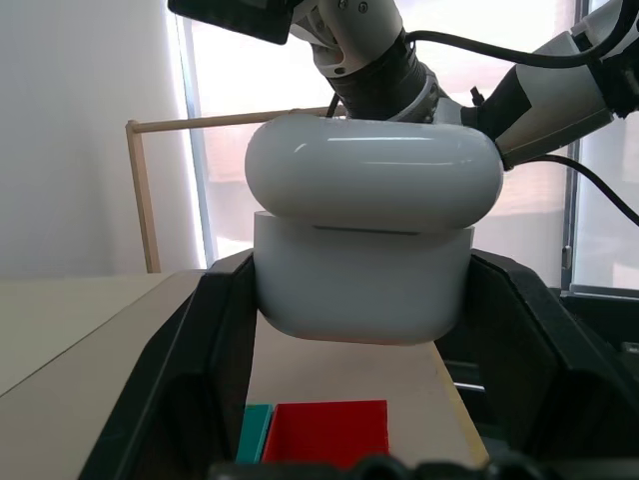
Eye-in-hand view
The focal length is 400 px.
<question>Is the point at (139,373) set back farther from the camera than the point at (276,273)?</question>
<answer>no</answer>
<question>quick q: the point at (260,430) farther from cam than the case at (370,201)?</question>
<answer>yes</answer>
<question>Camera-to-point at (376,141) range?</question>
<answer>The depth is 74 mm.</answer>
<question>Find the depth of the point at (489,279).</question>
<answer>About 81 mm from the camera.</answer>
<question>What's the z-distance of the point at (404,165) from the camera?</question>
<answer>Approximately 73 mm.</answer>
<question>what is distance of the point at (622,93) to the camera</question>
<answer>247 mm, roughly.</answer>
